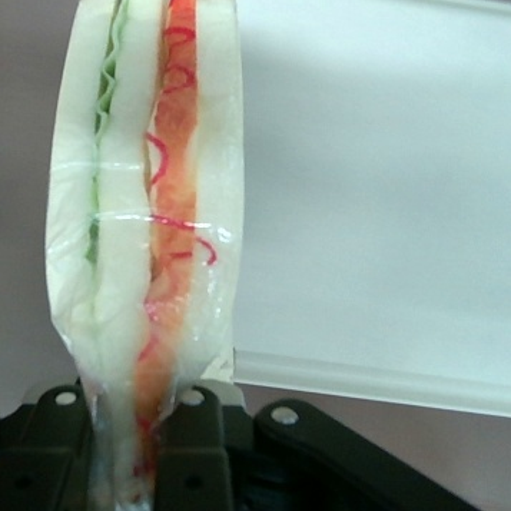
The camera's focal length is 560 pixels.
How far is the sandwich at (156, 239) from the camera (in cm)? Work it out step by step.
True span ~ 4.7 cm
Edges: (46, 239), (241, 239)
Apparent span = 241 - 46 = 195 px
Depth = focal length * true span / apparent span = 560 * 4.7 / 195 = 13.5 cm
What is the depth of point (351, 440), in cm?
10.1
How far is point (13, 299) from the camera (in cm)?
37.2
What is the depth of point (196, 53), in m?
0.153
